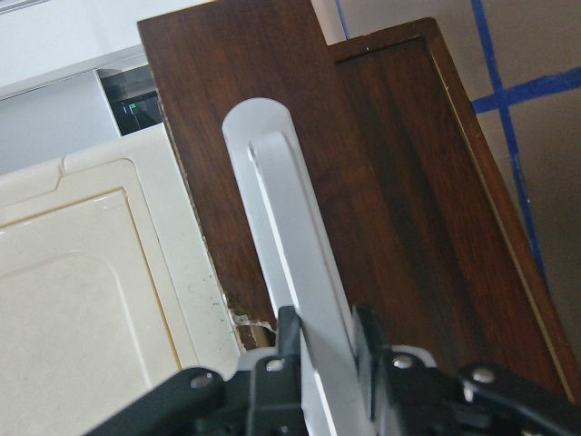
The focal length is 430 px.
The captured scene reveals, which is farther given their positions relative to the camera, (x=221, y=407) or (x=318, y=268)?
(x=318, y=268)

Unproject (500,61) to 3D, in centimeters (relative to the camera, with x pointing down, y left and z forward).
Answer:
(-9.3, -12.1, 25.4)

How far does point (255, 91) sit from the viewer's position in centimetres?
18.4

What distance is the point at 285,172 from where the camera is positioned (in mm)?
148

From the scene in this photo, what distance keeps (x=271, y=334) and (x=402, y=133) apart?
0.159 metres

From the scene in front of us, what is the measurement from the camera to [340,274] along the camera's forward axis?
0.590ft

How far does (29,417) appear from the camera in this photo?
26.9 centimetres

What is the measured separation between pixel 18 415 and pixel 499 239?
0.334m

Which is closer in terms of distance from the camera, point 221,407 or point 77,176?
point 221,407

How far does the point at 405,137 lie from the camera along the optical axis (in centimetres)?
29.1

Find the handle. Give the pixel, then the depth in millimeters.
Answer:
(282, 237), 144 millimeters

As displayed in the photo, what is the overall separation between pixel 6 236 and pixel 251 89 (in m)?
0.202

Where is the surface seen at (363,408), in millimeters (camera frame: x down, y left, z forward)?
(64, -22, 142)

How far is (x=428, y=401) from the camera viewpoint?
3.38 inches

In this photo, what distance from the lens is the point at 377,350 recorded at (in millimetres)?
119

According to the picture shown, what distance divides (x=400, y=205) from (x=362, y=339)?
0.559ft

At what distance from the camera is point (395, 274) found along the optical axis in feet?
0.598

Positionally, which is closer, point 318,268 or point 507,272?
point 318,268
